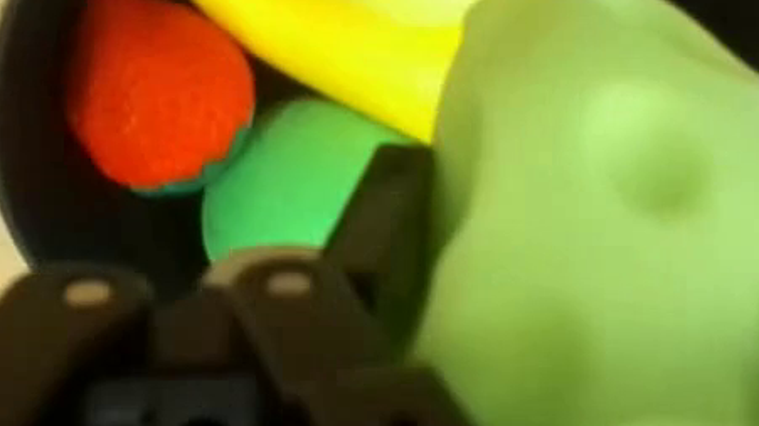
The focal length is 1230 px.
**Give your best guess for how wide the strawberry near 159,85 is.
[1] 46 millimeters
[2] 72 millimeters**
1

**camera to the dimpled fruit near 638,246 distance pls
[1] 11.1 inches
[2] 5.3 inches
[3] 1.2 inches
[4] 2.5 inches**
2

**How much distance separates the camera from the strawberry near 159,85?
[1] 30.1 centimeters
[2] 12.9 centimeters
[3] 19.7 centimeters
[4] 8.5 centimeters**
1

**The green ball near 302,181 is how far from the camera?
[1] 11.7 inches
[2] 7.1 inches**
1

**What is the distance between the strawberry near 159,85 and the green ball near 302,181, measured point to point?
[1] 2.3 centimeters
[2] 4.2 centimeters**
2

